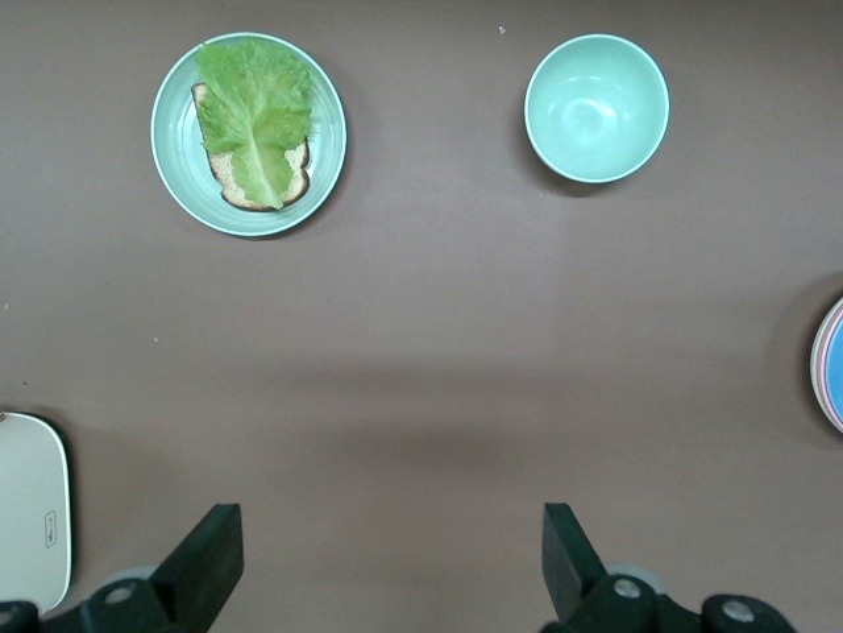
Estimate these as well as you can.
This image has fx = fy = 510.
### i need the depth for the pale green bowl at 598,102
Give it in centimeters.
51.3 cm

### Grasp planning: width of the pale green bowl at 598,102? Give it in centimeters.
13.5 cm

